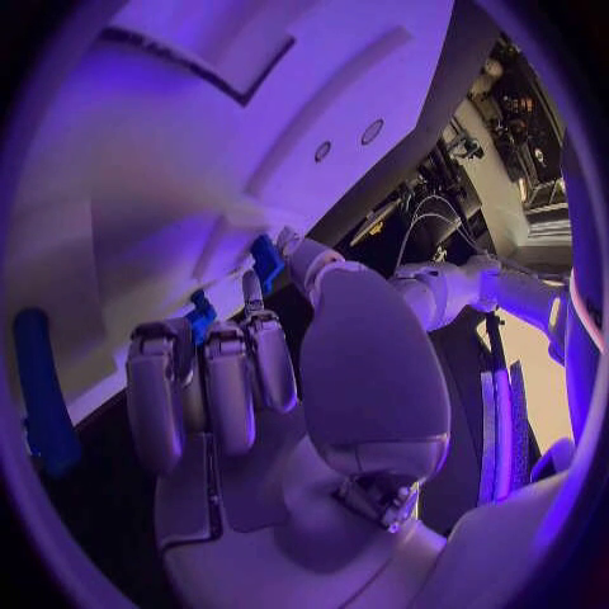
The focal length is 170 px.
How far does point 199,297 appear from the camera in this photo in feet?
0.443

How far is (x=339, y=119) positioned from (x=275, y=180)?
0.046 m

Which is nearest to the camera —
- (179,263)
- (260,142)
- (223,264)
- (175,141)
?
(175,141)

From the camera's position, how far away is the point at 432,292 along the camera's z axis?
9.04 inches

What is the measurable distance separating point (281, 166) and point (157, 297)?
0.103m

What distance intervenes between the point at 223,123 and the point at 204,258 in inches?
2.85

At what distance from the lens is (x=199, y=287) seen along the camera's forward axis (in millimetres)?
132

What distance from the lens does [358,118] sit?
0.254 ft

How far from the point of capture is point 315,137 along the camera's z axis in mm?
76

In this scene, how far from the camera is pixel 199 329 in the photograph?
0.542 feet

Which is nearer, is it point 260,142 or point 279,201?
point 260,142

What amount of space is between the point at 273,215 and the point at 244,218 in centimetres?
2.8

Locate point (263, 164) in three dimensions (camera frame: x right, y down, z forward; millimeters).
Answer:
(-19, -58, 76)

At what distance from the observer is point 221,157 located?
58mm

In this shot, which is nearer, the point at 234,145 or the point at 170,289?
the point at 234,145

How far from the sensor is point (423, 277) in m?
0.252

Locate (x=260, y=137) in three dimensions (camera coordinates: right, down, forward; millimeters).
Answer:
(-17, -60, 62)

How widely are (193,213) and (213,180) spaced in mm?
17

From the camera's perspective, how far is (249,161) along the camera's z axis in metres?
0.069

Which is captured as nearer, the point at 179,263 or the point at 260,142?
the point at 260,142

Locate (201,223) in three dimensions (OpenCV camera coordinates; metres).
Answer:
(-0.053, -0.035, 0.079)

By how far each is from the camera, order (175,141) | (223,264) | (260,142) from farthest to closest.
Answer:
(223,264)
(260,142)
(175,141)

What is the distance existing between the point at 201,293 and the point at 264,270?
62mm
